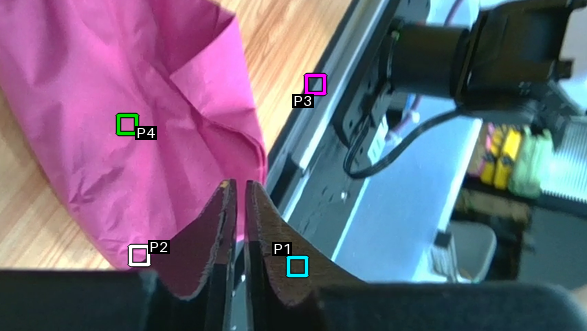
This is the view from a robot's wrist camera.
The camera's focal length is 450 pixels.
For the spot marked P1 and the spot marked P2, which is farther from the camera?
spot marked P2
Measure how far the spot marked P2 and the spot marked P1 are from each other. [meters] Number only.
0.131
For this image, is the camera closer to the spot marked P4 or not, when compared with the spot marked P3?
yes
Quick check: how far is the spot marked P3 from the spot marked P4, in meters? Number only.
0.174
